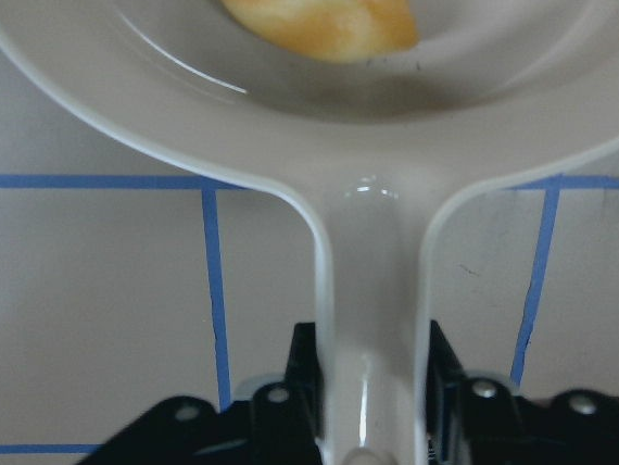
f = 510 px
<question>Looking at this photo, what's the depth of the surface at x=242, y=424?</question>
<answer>around 10.4 cm</answer>
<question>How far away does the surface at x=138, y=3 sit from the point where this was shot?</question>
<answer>around 16.5 cm</answer>
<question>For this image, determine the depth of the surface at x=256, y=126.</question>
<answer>around 16.0 cm</answer>
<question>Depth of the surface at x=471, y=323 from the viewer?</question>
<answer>around 39.1 cm</answer>
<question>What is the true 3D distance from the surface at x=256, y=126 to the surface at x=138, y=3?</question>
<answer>around 5.6 cm</answer>
